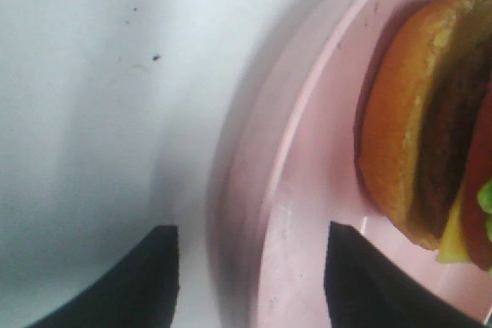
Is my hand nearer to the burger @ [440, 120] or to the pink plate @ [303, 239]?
pink plate
